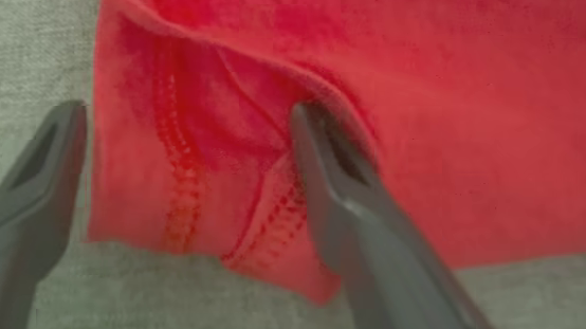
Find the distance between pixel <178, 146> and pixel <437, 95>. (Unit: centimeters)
roughly 5.1 centimeters
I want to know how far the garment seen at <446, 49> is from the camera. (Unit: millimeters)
roughly 110 millimeters
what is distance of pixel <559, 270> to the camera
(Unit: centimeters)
roughly 11.2 centimeters
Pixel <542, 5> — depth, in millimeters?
roughly 113 millimeters
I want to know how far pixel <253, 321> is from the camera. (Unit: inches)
roughly 4.0 inches
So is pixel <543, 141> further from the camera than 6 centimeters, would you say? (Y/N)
Y
